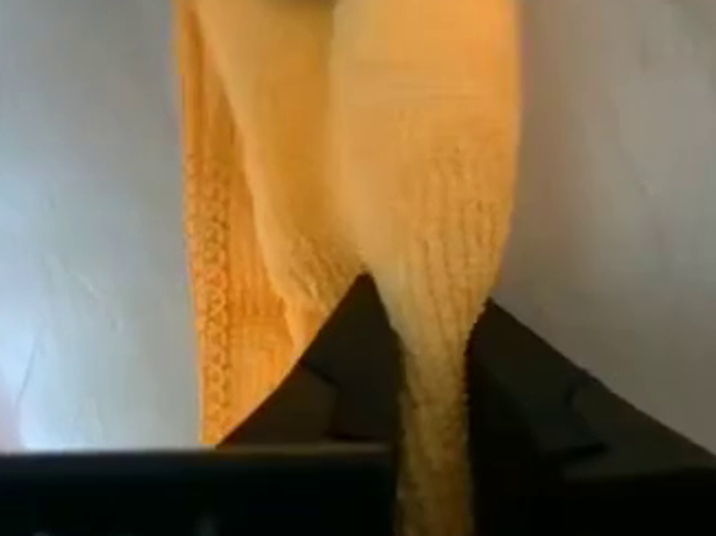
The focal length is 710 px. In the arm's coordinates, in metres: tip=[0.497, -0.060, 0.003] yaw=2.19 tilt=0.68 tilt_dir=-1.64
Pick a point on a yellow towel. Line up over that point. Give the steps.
Yellow towel: at (350, 75)
Going straight down, the gripper lands at: (441, 316)
Error right in the image ≈ -0.001 m
Error up in the image ≈ 0.034 m
Image right, in the arm's axes = (cos(yaw), sin(yaw)) = (cos(2.19), sin(2.19)) = (-0.580, 0.814)
Image up, in the arm's axes = (-sin(yaw), cos(yaw)) = (-0.814, -0.580)
Move = error right × image right + error up × image up = -0.001 × (-0.580, 0.814) + 0.034 × (-0.814, -0.580) = (-0.027, -0.021) m
Target = tip + move = (0.497, -0.060) + (-0.027, -0.021) = (0.470, -0.081) m
Length of the move = √((-0.027)² + (-0.021)²) = 0.034 m
Lined up already (within 0.02 m)? 0.034 ≥ 0.02, so no
